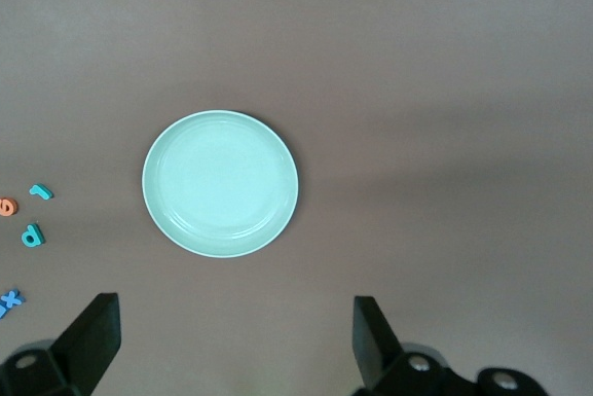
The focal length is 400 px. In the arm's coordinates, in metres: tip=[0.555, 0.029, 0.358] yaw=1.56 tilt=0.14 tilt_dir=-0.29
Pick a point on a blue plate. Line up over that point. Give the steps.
Blue plate: at (219, 173)
Spot straight below the gripper: (265, 139)
Offset right in the image ≈ -0.061 m
Offset up in the image ≈ -0.047 m
Image right, in the arm's axes = (cos(yaw), sin(yaw)) = (cos(1.56), sin(1.56)) = (0.011, 1.000)
Image up, in the arm's axes = (-sin(yaw), cos(yaw)) = (-1.000, 0.011)
Move = offset right * image right + offset up * image up = -0.061 * (0.011, 1.000) + (-0.047) * (-1.000, 0.011) = (0.046, -0.062) m
Target = tip + move = (0.555, 0.029) + (0.046, -0.062) = (0.601, -0.033) m
Distance to move = sqrt(0.046^2 + (-0.062)^2) = 0.077 m
Lined up before moving (within 0.02 m)? 0.077 >= 0.02, so no
